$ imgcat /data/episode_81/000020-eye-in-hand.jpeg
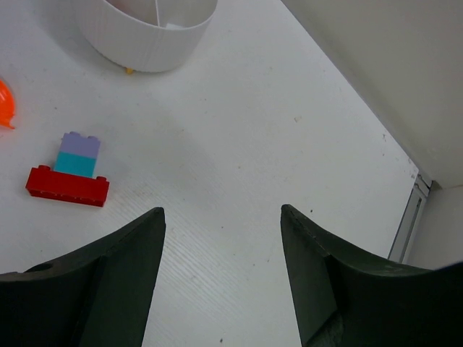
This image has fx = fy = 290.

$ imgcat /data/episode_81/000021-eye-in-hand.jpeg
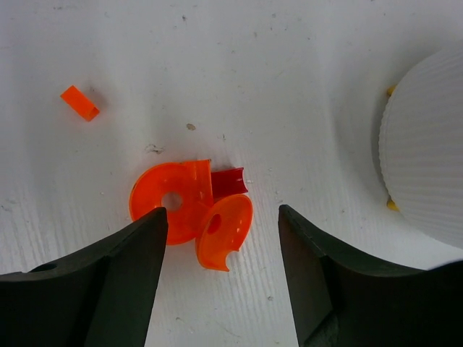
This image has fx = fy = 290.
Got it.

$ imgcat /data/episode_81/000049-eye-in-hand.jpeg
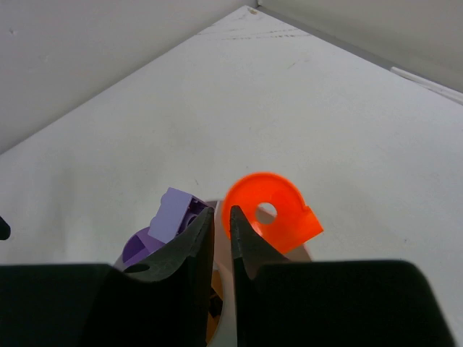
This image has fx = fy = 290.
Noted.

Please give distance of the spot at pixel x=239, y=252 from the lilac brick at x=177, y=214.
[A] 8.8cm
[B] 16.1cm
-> [A] 8.8cm
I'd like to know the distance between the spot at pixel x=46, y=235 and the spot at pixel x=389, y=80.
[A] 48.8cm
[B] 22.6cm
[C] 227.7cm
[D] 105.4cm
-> [A] 48.8cm
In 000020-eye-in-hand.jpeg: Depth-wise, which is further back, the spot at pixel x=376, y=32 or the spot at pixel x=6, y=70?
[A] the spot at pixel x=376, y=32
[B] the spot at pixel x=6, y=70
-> [A] the spot at pixel x=376, y=32
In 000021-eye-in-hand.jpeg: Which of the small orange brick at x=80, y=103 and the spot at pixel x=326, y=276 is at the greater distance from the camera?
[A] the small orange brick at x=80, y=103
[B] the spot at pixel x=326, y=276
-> [A] the small orange brick at x=80, y=103
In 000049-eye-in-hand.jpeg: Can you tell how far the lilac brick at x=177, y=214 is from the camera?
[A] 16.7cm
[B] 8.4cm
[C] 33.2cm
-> [A] 16.7cm
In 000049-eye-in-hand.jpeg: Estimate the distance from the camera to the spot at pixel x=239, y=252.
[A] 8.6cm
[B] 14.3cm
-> [A] 8.6cm
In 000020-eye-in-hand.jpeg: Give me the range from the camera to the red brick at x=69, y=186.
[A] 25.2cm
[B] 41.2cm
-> [A] 25.2cm
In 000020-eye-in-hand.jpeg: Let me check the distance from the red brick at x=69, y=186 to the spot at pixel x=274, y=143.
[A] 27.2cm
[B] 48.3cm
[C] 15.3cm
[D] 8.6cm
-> [A] 27.2cm
